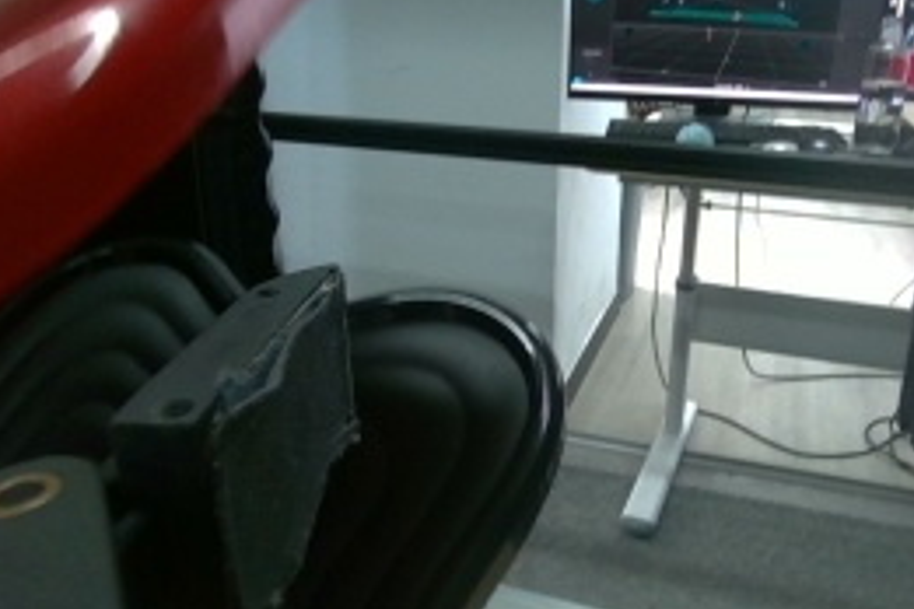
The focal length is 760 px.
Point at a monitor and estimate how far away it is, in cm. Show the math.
Position in the image: (726, 5)
Endpoints: (573, 8), (881, 16)
Size in the image = √((881 − 573)² + (16 − 8)²) = 308 px
Actual size ≈ 59.6 cm
Distance from the camera = focal length × actual size ÷ size in the image = 760 × 59.6 ÷ 308 = 147.1 cm
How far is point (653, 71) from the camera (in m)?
1.536
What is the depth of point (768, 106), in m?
1.540
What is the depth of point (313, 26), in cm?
166.8
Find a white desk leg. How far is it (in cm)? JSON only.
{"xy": [663, 456], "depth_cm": 167.9}
